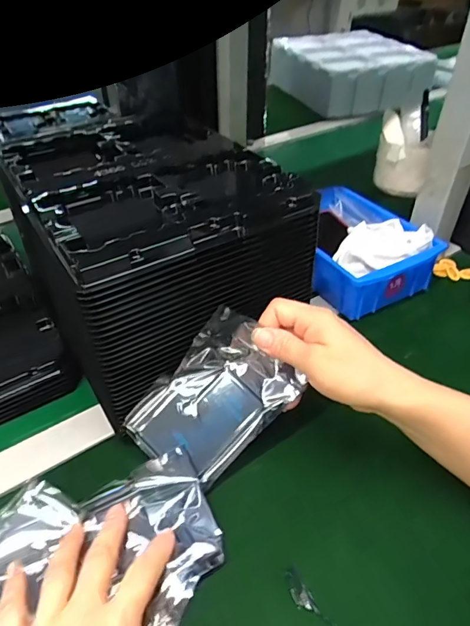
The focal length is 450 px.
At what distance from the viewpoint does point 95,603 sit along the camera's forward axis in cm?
25.4

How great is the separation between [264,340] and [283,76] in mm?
1128

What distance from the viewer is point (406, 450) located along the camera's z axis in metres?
0.349

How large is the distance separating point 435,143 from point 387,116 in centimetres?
9.3

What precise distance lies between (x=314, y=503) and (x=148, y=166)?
32.6 centimetres

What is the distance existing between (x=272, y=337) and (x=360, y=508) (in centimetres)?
14.6

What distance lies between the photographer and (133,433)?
0.375 meters

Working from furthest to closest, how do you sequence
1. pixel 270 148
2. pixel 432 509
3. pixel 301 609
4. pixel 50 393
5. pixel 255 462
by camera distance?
pixel 270 148 → pixel 50 393 → pixel 255 462 → pixel 432 509 → pixel 301 609

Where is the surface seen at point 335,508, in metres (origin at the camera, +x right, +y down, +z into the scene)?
(0.077, 0.150, 0.347)

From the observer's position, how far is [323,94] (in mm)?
1076

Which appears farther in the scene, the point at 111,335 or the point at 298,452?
the point at 298,452

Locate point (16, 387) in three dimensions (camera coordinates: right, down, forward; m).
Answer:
(-0.203, 0.069, 0.420)

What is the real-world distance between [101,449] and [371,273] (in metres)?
0.342

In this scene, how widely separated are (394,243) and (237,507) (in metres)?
0.357

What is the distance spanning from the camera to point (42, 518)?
1.083ft

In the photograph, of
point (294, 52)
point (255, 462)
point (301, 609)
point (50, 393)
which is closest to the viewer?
point (301, 609)

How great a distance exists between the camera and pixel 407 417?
318 millimetres

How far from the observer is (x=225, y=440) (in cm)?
36.6

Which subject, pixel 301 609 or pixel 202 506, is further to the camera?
pixel 202 506

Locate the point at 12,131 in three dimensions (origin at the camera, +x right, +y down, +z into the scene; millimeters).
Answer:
(-419, -342, 847)

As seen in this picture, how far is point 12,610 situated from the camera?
0.264 metres

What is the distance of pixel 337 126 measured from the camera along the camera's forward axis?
1.040 m

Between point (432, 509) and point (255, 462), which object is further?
point (255, 462)
